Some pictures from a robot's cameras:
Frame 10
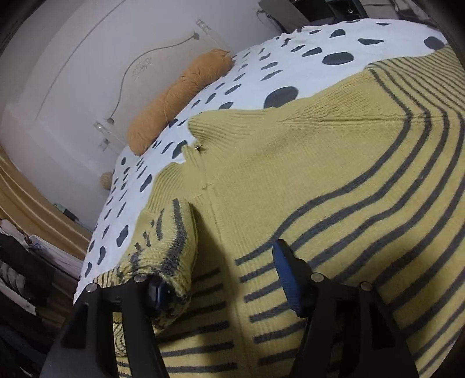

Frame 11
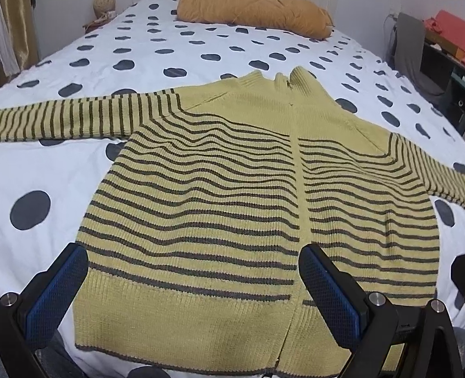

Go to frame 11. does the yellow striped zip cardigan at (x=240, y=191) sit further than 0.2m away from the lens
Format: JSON {"value": true}
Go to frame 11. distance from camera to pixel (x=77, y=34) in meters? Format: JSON {"value_m": 1.417}
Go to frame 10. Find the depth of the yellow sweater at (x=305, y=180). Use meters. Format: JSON {"value_m": 0.115}
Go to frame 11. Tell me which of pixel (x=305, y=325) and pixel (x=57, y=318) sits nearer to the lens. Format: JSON {"value": "pixel (x=57, y=318)"}
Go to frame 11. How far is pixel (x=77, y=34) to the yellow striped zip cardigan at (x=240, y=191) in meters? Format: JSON {"value_m": 2.038}
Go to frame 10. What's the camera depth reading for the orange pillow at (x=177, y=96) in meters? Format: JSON {"value_m": 0.860}
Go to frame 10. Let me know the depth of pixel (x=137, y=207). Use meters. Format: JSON {"value_m": 0.387}
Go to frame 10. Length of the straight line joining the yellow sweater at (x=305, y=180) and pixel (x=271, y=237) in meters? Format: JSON {"value_m": 0.045}
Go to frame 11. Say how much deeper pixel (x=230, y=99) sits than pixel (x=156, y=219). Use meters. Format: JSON {"value_m": 0.179}
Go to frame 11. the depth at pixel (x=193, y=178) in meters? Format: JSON {"value_m": 0.301}
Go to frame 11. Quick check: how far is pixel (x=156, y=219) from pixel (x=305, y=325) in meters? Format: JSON {"value_m": 0.192}
